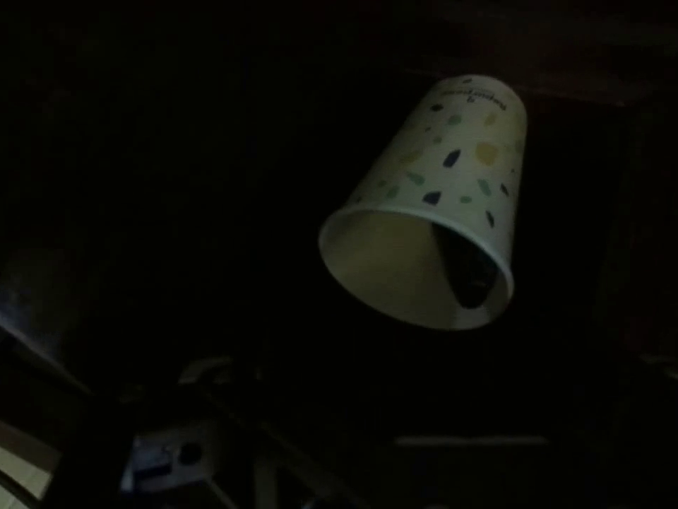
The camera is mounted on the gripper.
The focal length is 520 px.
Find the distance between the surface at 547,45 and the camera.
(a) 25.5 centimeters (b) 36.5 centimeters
(a)
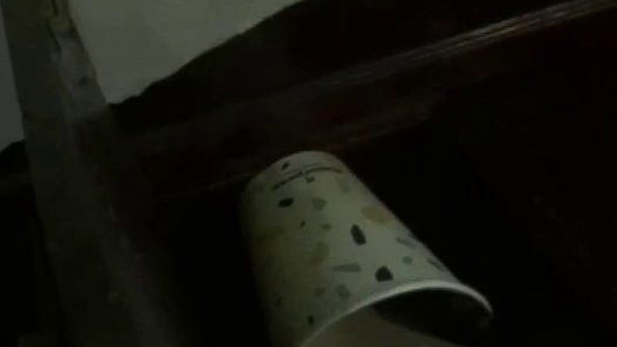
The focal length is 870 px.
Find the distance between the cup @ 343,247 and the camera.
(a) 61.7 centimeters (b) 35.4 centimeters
(b)
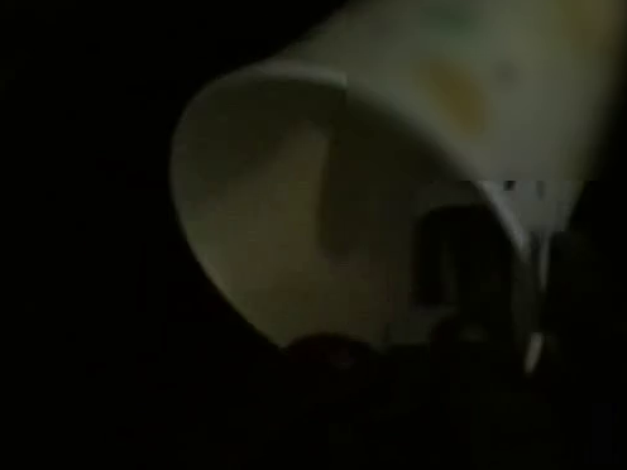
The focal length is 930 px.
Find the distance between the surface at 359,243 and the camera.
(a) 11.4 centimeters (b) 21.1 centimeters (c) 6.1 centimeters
(b)
